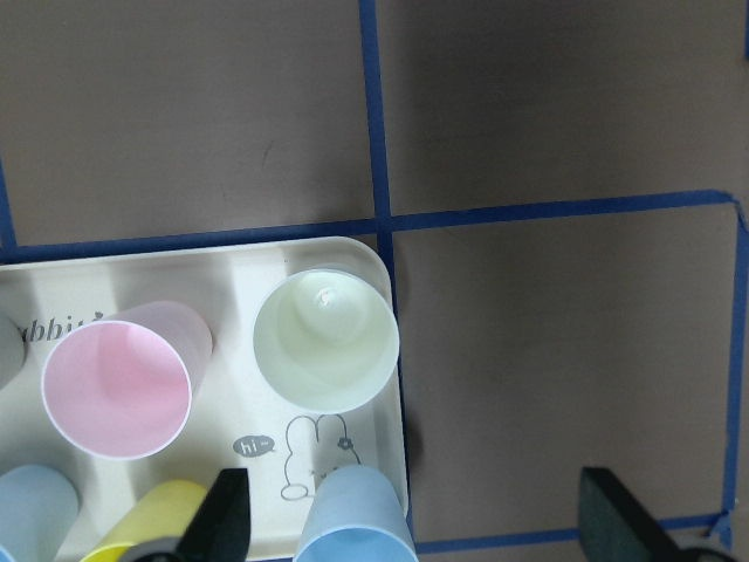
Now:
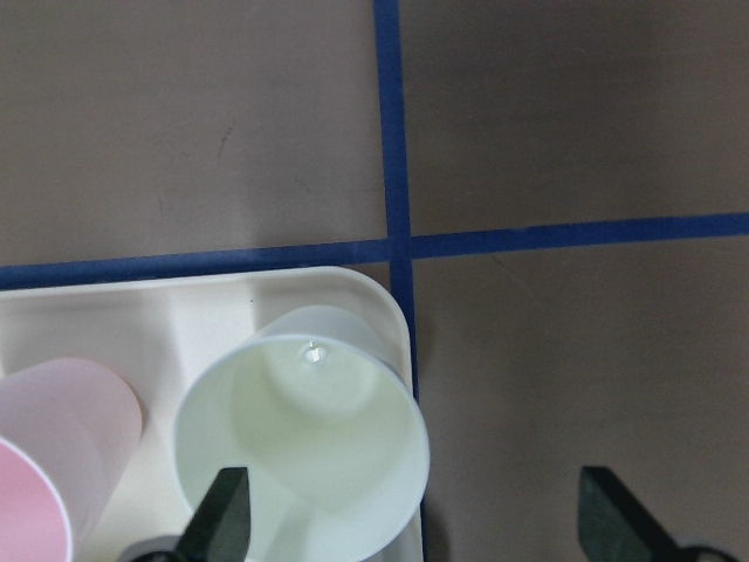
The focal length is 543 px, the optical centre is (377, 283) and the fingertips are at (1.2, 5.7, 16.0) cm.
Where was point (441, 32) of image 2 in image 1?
[408, 80]
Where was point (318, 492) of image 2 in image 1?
[335, 379]
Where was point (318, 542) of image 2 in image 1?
[336, 403]
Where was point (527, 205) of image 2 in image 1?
[467, 195]
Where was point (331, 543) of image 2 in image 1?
[343, 403]
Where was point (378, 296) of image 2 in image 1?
[369, 256]
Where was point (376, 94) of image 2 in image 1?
[366, 121]
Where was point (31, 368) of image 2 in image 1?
[140, 305]
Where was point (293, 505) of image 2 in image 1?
[319, 386]
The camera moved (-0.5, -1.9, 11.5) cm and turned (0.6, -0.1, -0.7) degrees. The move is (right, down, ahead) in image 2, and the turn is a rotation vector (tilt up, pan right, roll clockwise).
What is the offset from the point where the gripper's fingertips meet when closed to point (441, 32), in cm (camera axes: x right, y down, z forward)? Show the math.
Match in image 1: (408, 80)
Lens distortion: small
Without the rotation = (408, 80) rotated by (-0.6, 0.1, 0.7) degrees = (411, 87)
Shift in y = 87 - 32 = 55 px
Pixels from centre = 87 - 283 = -196 px
Depth = (focal length * move down - pixels from centre * move ahead) / shift = (543 * (-1.9) - (-196) * 11.5) / 55 = (-1031.7 - (-2254)) / 55 = 1222.3 / 55 = 22.2 cm
Right of the camera = (x - centre x) * depth / focal length = (441 - 377) * 22.2 / 543 = 2.6 cm
Down from the camera = (y - centre y) * depth / focal length = (32 - 283) * 22.2 / 543 = -10.3 cm
From the fingertips = (right, down, depth) - fingertips = (2.6, -10.3, 22.2) - (1.2, 5.7, 16.0) = (1.4, -16.0, 6.2) cm
Would the fingertips close on that exact spot? no
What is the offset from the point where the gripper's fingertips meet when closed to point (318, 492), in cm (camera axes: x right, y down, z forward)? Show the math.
Match in image 1: (335, 379)
Lens distortion: small
Without the rotation = (335, 379) rotated by (-0.6, 0.1, 0.7) degrees = (335, 384)
Shift in y = 384 - 492 = -108 px
Pixels from centre = 384 - 283 = 101 px
Depth = (focal length * move down - pixels from centre * move ahead) / shift = (543 * (-1.9) - 101 * 11.5) / (-108) = (-1031.7 - 1161.5) / (-108) = -2193.2 / (-108) = 20.3 cm
Right of the camera = (x - centre x) * depth / focal length = (318 - 377) * 20.3 / 543 = -2.2 cm
Down from the camera = (y - centre y) * depth / focal length = (492 - 283) * 20.3 / 543 = 7.8 cm
From the fingertips = (right, down, depth) - fingertips = (-2.2, 7.8, 20.3) - (1.2, 5.7, 16.0) = (-3.4, 2.1, 4.3) cm
Would the fingertips close on that exact spot? no
